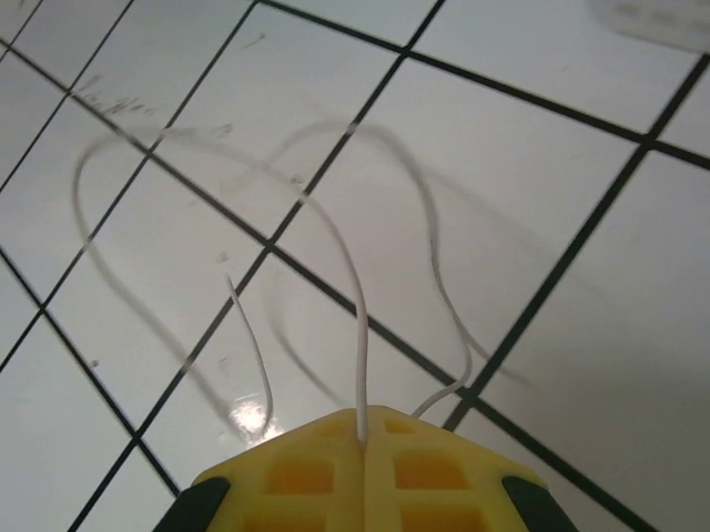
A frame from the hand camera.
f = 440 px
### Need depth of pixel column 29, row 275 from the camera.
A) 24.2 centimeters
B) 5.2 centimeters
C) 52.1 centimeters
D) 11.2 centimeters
A)

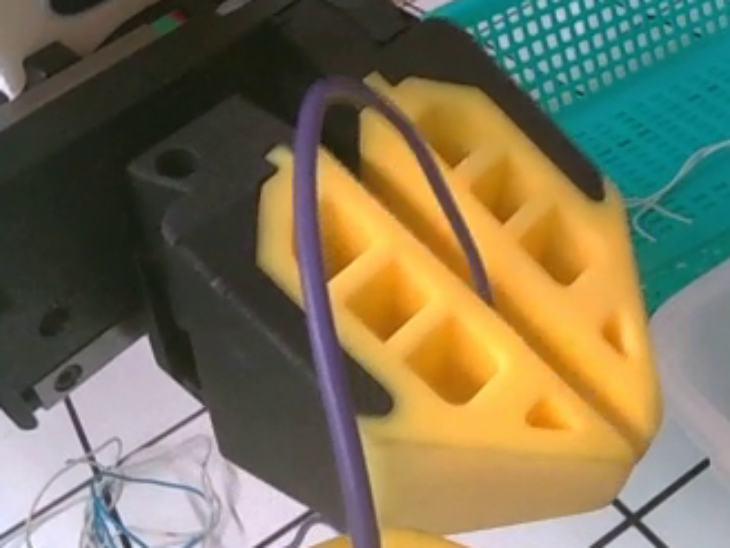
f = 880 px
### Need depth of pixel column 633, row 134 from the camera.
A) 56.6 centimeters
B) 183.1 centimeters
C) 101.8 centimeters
A)

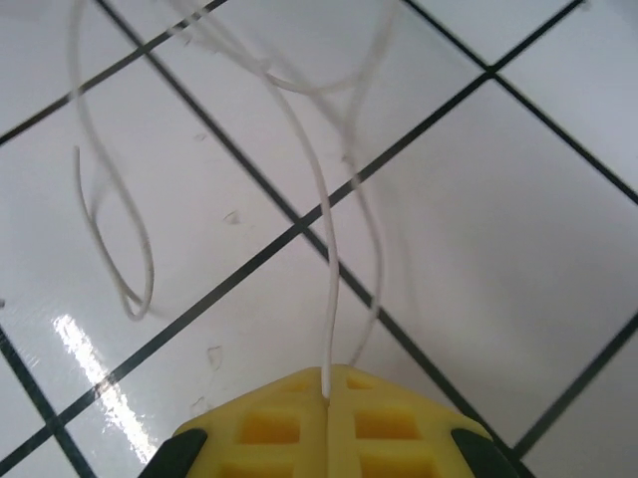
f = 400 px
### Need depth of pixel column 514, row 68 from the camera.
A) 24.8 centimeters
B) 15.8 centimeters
B)

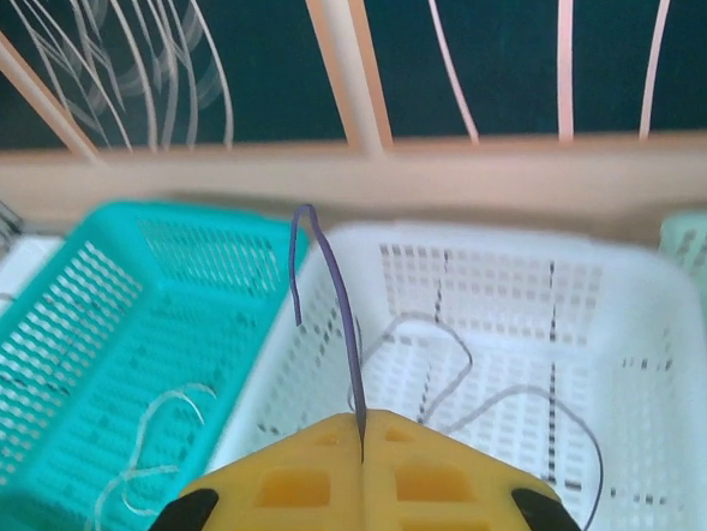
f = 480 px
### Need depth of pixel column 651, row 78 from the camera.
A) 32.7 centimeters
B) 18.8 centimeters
A)

